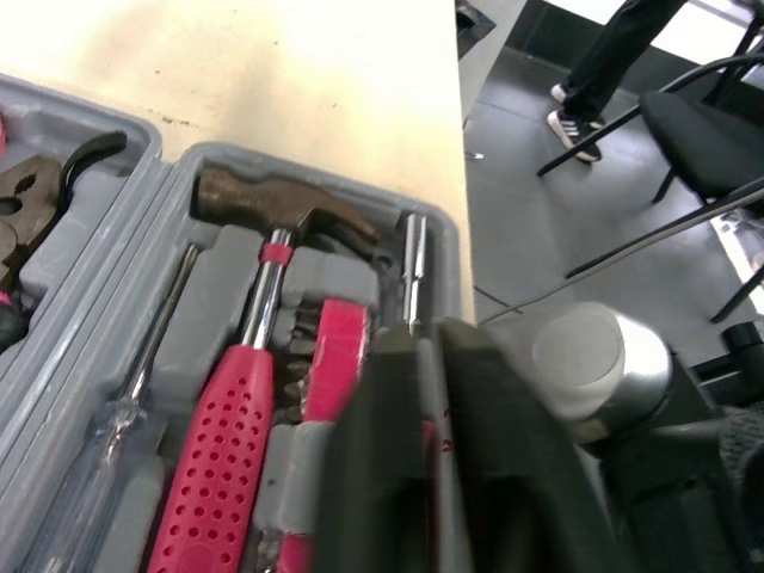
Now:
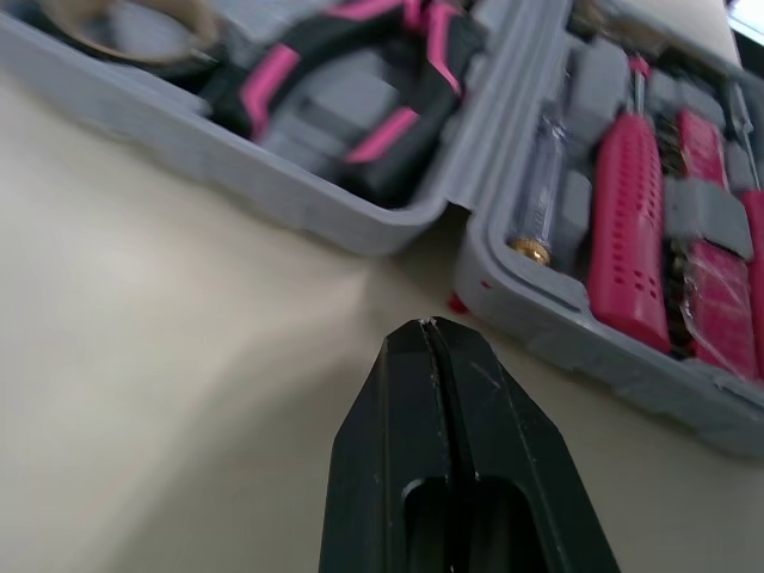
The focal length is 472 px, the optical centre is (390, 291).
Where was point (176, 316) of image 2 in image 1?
out of view
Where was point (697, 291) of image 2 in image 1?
out of view
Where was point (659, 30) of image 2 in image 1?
[318, 183]
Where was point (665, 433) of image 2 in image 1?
out of view
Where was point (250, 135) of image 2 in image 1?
out of view
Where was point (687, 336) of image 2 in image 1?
out of view
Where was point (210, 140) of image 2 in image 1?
out of view
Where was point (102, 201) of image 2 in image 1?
out of view
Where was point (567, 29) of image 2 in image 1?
[191, 215]
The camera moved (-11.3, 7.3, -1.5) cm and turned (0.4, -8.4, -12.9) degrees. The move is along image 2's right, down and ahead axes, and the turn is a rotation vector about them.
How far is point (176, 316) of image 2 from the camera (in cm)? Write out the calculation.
In image 1: out of view, so can't triangulate
Depth ≈ 9.3 cm
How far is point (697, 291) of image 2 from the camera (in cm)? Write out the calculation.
In image 1: out of view, so can't triangulate
Depth ≈ 12.2 cm
